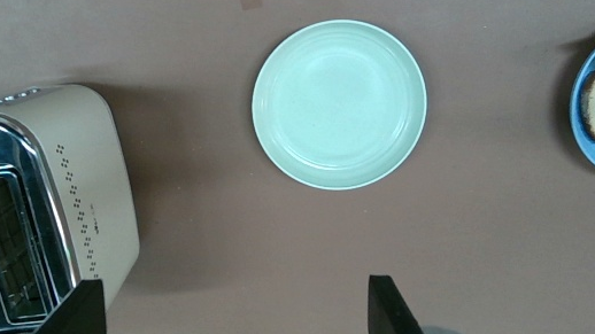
Would nudging the camera leftward bring the toaster closer to the middle of the view? Yes
To push the toaster off the nearer of the photo's left and right edges, which side of it do I poke, right or left? Right
